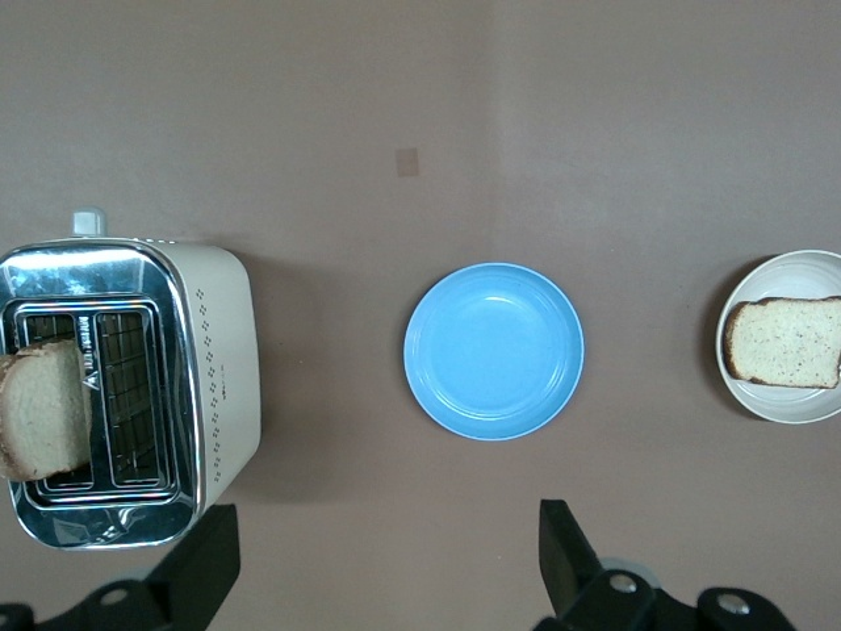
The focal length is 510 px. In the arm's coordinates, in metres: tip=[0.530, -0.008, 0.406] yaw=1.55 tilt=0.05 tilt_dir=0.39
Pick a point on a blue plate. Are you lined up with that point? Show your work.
Blue plate: pixel (494, 338)
Going straight down, the gripper lands at: (408, 331)
Offset right in the picture ≈ 0.096 m
Offset up in the picture ≈ -0.013 m
Picture right, in the arm's axes = (cos(yaw), sin(yaw)) = (cos(1.55), sin(1.55)) = (0.021, 1.000)
Picture up, in the arm's axes = (-sin(yaw), cos(yaw)) = (-1.000, 0.021)
Move = offset right × picture right + offset up × picture up = 0.096 × (0.021, 1.000) + (-0.013) × (-1.000, 0.021) = (0.015, 0.096) m
New position = tip + move = (0.530, -0.008) + (0.015, 0.096) = (0.545, 0.088) m
Distance to move = √(0.015² + 0.096²) = 0.097 m
Lined up (within 0.02 m)? 0.097 ≥ 0.02, so no
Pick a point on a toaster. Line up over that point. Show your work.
Toaster: pixel (155, 312)
Going straight down, the gripper lands at: (408, 331)
Offset right in the picture ≈ -0.189 m
Offset up in the picture ≈ 0.044 m
Picture right, in the arm's axes = (cos(yaw), sin(yaw)) = (cos(1.55), sin(1.55)) = (0.021, 1.000)
Picture up, in the arm's axes = (-sin(yaw), cos(yaw)) = (-1.000, 0.021)
Move = offset right × picture right + offset up × picture up = -0.189 × (0.021, 1.000) + 0.044 × (-1.000, 0.021) = (-0.048, -0.188) m
New position = tip + move = (0.530, -0.008) + (-0.048, -0.188) = (0.482, -0.196) m
Distance to move = √((-0.048)² + (-0.188)²) = 0.194 m
Lined up before moving (within 0.02 m)? 0.194 ≥ 0.02, so no
